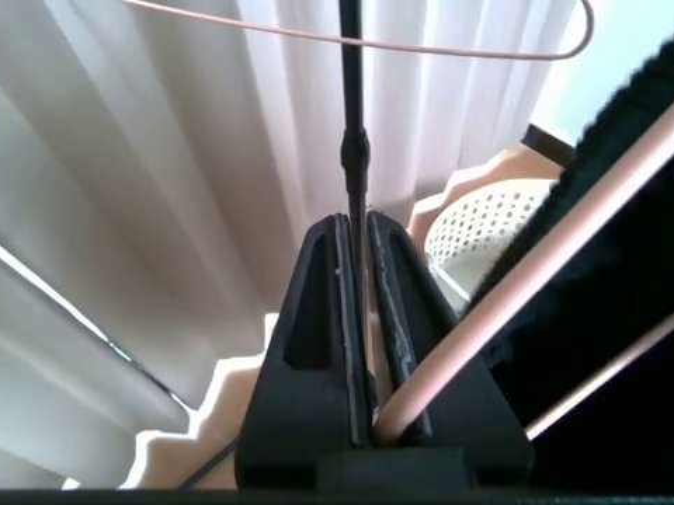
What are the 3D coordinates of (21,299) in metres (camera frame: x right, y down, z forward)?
(-0.474, 0.071, 0.664)

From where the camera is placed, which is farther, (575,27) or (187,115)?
(575,27)

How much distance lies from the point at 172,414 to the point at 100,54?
0.837 metres

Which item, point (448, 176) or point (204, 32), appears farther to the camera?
point (448, 176)

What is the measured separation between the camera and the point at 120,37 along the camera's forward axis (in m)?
0.544

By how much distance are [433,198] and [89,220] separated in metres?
0.985

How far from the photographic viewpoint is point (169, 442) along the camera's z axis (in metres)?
1.149

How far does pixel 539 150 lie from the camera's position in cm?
164.3

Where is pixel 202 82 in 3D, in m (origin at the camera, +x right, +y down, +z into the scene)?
(-0.195, -0.247, 0.654)

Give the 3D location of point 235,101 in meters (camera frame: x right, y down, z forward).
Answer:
(-0.158, -0.234, 0.703)

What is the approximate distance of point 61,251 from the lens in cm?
66.5

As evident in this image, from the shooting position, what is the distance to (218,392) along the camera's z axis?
1.217 meters

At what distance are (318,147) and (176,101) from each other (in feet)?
1.084

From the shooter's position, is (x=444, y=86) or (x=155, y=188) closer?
(x=155, y=188)

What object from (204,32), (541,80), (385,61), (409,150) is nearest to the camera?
(204,32)

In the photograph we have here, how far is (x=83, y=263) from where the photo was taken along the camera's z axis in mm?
710

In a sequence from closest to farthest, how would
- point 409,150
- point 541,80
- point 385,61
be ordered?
point 385,61
point 409,150
point 541,80

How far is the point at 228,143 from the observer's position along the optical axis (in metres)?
0.757

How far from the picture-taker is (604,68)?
1314 millimetres

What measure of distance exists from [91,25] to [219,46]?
6.60 inches

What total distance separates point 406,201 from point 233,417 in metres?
0.747

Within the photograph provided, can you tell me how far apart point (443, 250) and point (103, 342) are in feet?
2.810

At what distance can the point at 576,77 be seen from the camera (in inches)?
54.70
